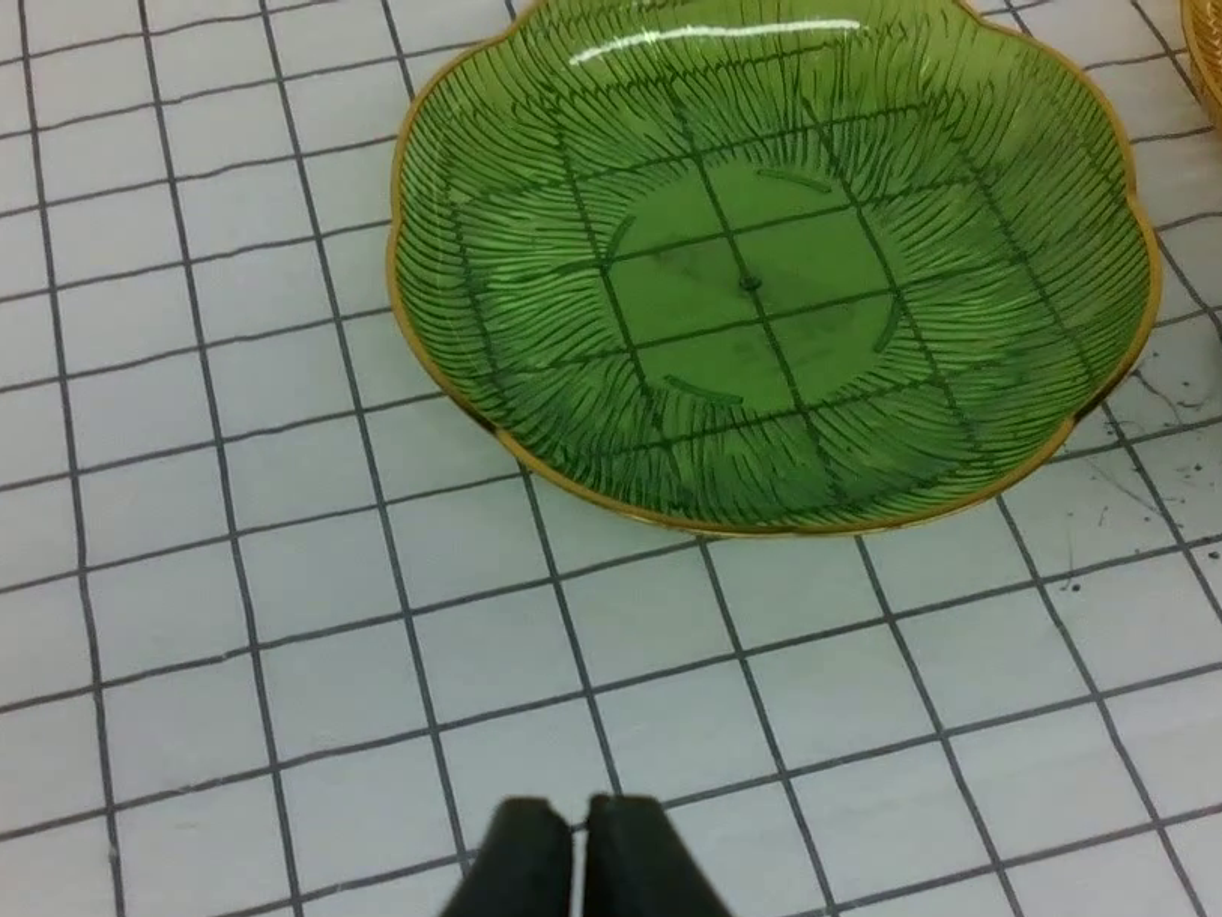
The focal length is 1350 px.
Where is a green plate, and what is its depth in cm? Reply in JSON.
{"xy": [777, 268], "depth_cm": 48.2}
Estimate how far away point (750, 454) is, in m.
0.44
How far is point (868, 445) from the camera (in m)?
0.44
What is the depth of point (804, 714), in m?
0.40
